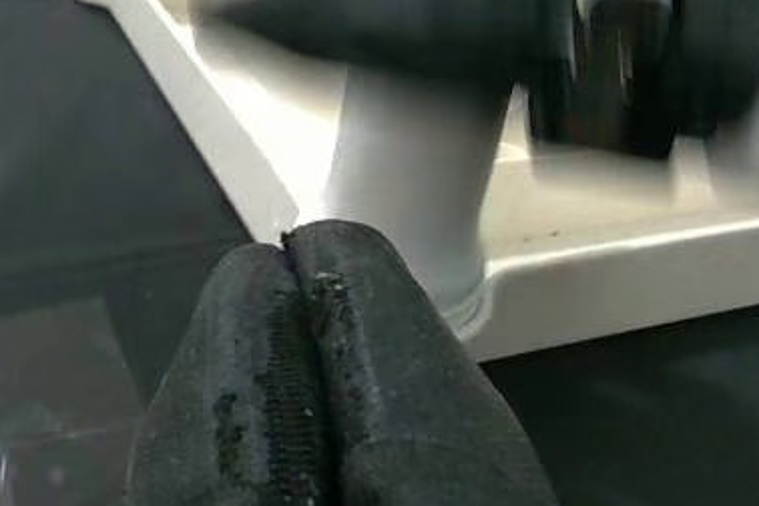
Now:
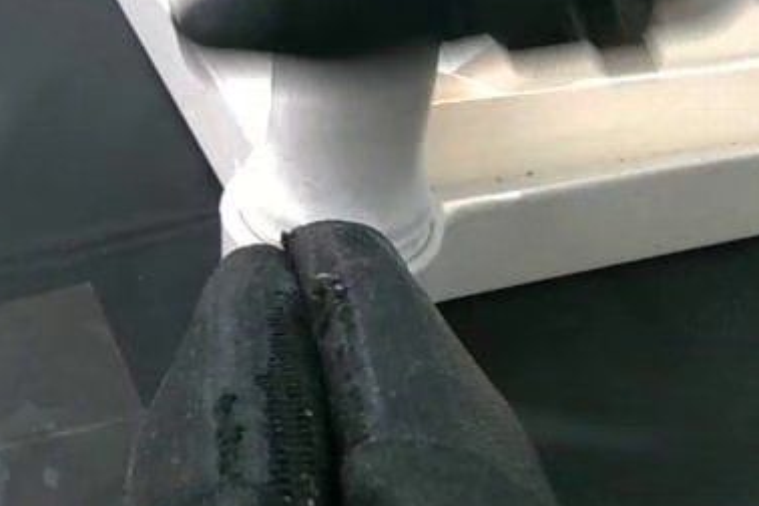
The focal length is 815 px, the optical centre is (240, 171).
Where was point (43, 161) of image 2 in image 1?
[59, 183]
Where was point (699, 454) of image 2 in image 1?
[675, 485]
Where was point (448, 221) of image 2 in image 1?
moved
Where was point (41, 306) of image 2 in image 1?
[53, 317]
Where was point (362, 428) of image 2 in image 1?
on the gripper
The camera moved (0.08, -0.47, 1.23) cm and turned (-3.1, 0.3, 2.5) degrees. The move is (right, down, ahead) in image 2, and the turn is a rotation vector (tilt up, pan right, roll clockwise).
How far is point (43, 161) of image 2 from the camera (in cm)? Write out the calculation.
In image 1: (59, 183)
Lens distortion: small
Corrected for the turn = (59, 183) rotated by (3.1, -0.3, -2.5) degrees = (54, 147)
Disparity in y = 147 - 161 = -14 px
Pixels from centre = 147 - 171 = -24 px
Depth = (focal length · move down - pixels from centre · move ahead) / disparity = (815 · (-0.47) - (-24) · 1.23) / (-14) = (-383.05 - (-29.52)) / (-14) = -353.53 / (-14) = 25.3 cm
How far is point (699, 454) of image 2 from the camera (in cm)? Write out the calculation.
In image 1: (675, 485)
Lens distortion: small
Corrected for the turn = (675, 485) rotated by (3.1, -0.3, -2.5) degrees = (674, 416)
Disparity in y = 416 - 454 = -38 px
Pixels from centre = 416 - 171 = 245 px
Depth = (focal length · move down - pixels from centre · move ahead) / disparity = (815 · (-0.47) - 245 · 1.23) / (-38) = (-383.05 - 301.35) / (-38) = -684.4 / (-38) = 18.0 cm
